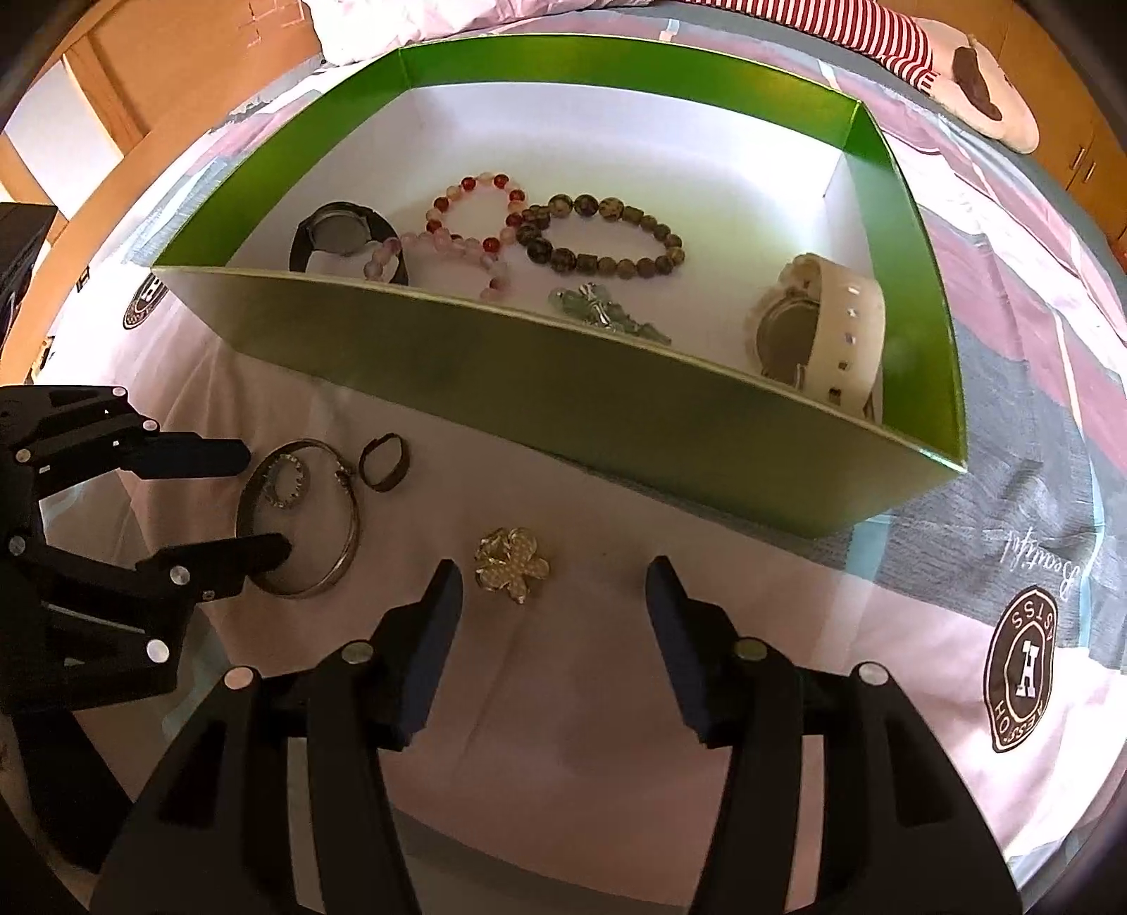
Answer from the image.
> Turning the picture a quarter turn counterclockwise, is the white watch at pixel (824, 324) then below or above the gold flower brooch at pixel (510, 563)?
Above
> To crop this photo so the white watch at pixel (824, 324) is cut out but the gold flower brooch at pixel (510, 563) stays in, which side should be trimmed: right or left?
Right
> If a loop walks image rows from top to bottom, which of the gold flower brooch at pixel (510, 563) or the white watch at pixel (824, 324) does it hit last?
The gold flower brooch
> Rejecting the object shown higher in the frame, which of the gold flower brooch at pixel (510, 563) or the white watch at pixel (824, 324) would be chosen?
The gold flower brooch
